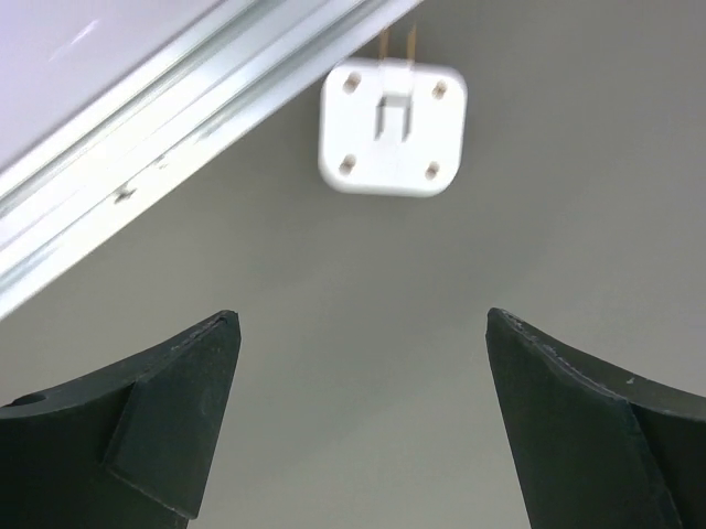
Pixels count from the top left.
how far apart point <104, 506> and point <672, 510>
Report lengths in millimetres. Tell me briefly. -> About 92 mm apart.
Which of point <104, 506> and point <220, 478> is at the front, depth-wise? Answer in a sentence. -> Point <104, 506> is the nearer one.
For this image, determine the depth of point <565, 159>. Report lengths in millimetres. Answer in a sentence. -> I'd say 221 mm.
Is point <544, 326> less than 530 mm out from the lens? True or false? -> true
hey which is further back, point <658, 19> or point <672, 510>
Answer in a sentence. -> Point <658, 19> is the farther one.
